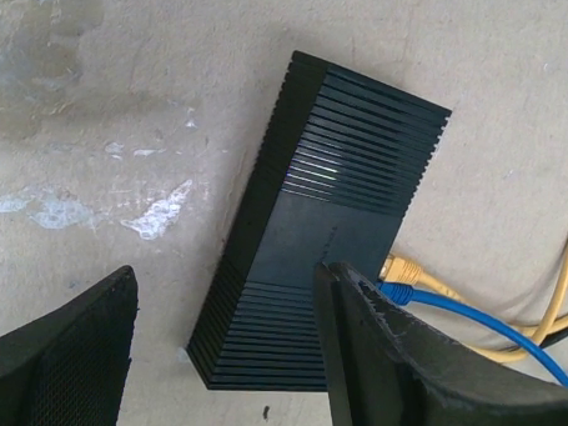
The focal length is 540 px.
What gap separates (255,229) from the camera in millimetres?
211

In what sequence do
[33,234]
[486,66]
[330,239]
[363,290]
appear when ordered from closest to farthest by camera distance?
[363,290]
[33,234]
[330,239]
[486,66]

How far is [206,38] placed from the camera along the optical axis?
0.194 metres

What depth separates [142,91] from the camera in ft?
0.626

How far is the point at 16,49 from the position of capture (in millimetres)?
167

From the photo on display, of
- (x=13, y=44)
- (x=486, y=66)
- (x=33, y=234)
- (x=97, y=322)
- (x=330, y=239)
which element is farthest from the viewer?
(x=486, y=66)

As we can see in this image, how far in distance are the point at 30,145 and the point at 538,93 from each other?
246mm

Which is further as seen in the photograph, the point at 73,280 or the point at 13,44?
the point at 73,280

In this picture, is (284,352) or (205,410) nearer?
(284,352)

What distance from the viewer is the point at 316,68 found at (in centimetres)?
19.6

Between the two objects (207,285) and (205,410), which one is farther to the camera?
(205,410)

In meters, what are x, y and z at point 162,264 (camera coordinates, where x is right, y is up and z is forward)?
(-0.050, -0.021, 0.222)

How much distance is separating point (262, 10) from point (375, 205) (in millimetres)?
91

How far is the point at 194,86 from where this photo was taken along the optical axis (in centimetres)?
19.9

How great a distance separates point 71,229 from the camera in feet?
0.652

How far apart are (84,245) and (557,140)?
0.255 m

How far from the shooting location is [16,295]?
0.199 m

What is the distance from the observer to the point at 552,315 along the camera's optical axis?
344 mm

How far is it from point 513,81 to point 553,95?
0.108 feet

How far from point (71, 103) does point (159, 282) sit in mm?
83

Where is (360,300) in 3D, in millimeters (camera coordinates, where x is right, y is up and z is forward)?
(16, -19, 118)

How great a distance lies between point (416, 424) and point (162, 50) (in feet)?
0.506

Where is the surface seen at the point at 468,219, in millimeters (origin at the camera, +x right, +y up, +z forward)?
(100, -3, 294)
